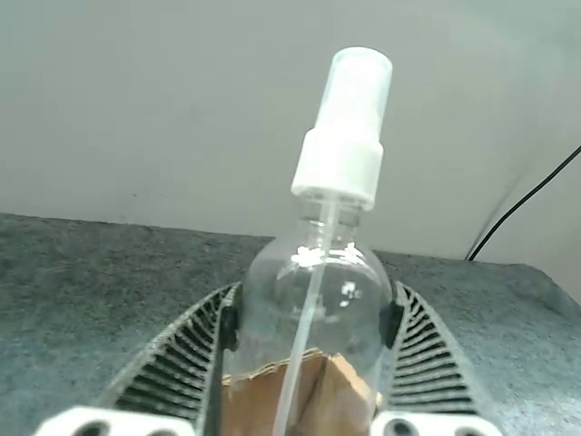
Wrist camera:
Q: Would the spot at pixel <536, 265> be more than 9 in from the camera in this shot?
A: Yep.
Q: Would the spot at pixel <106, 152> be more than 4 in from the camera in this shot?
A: Yep.
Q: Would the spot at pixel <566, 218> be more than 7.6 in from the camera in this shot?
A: Yep.
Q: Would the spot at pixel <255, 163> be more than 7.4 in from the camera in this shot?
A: Yep.
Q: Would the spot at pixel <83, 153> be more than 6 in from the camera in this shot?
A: Yep.
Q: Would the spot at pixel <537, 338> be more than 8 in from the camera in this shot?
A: Yep.
